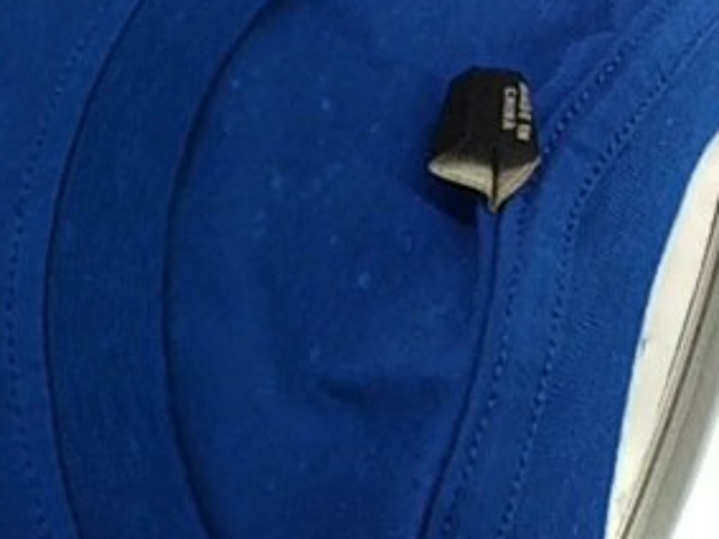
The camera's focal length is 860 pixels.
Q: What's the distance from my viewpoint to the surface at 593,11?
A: 0.123 metres.
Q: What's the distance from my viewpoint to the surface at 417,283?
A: 0.109 metres.
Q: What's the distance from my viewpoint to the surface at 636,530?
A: 0.119 metres.
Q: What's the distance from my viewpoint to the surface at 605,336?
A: 0.111 metres.
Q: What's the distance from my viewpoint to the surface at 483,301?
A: 0.109 metres.
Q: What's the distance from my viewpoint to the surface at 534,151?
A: 0.111 metres.
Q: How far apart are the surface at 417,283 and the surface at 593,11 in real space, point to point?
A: 0.051 metres.
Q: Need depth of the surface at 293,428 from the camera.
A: 0.104 metres.
